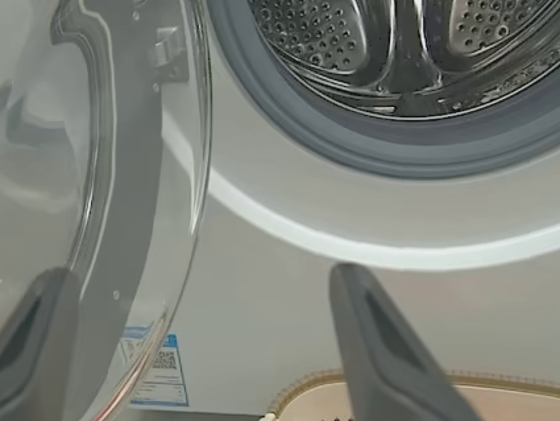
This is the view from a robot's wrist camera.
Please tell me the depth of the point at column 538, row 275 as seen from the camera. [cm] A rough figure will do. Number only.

55

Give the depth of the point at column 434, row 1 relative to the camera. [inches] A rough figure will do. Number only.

31

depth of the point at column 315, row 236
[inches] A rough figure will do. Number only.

21

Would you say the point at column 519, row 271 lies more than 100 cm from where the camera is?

No

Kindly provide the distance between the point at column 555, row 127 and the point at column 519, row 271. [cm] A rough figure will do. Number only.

12

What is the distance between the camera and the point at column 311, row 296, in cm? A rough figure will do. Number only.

57

